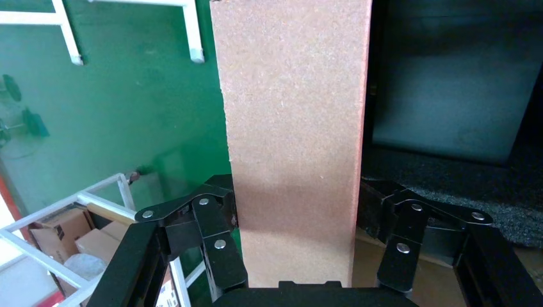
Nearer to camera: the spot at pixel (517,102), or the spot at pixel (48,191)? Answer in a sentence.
The spot at pixel (517,102) is nearer.

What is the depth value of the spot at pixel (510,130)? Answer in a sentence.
Its depth is about 0.34 m.

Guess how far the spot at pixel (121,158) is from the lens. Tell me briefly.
Approximately 2.04 m.

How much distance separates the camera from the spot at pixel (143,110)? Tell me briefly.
1.65 m, roughly.

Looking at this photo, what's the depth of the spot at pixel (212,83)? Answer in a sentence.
It's 1.31 m away.

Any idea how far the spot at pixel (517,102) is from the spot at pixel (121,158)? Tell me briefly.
Roughly 2.22 m.

